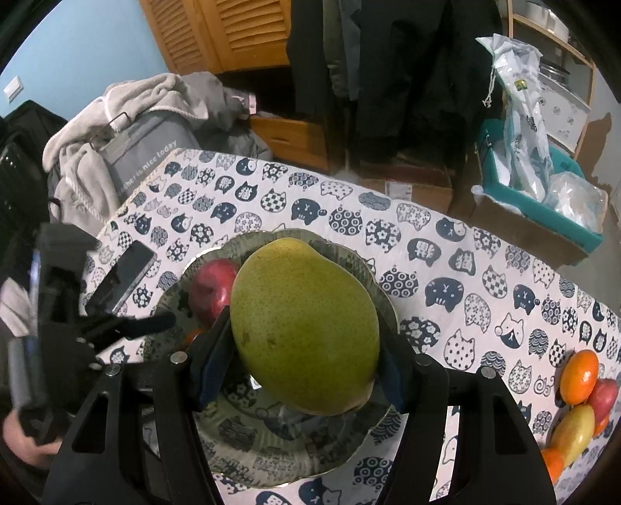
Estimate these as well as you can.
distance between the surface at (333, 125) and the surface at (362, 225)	56.9 cm
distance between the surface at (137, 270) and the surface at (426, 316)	38.9 cm
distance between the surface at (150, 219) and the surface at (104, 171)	16.6 cm
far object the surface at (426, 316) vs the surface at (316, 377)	the surface at (426, 316)
